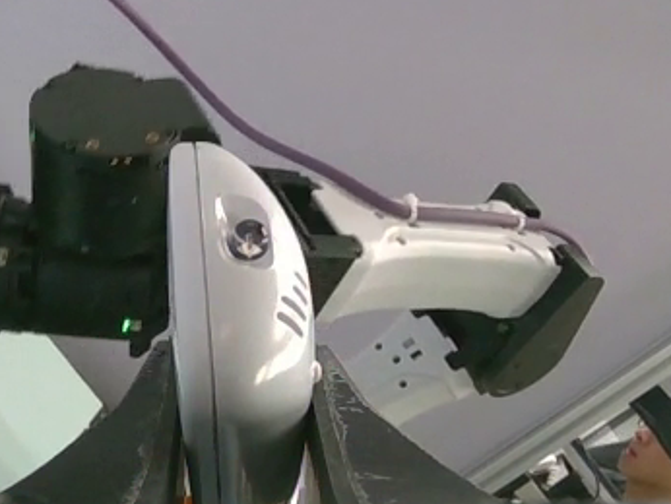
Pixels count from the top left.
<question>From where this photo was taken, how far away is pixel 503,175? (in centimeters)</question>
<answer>84 centimeters.</answer>
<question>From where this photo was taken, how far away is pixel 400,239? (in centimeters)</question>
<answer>40 centimeters.</answer>
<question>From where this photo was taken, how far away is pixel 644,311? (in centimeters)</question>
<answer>87 centimeters.</answer>
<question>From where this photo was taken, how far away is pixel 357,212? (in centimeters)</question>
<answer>40 centimeters.</answer>
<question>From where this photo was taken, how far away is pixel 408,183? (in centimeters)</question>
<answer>84 centimeters.</answer>
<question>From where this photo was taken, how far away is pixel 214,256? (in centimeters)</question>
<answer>10 centimeters.</answer>
